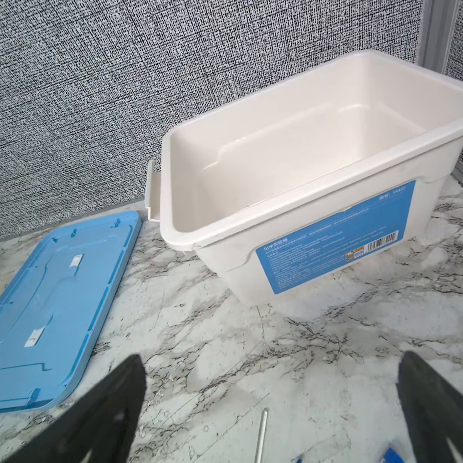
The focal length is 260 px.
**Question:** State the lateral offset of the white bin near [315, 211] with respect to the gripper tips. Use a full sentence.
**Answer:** Measured left/right from the fingertips, the white bin near [315, 211] sits 49 mm right.

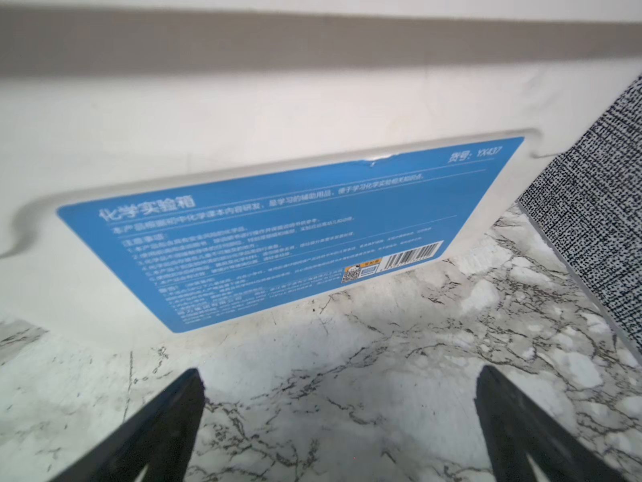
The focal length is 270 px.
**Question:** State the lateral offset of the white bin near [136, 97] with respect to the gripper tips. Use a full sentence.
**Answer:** Measured left/right from the fingertips, the white bin near [136, 97] sits 42 mm left.

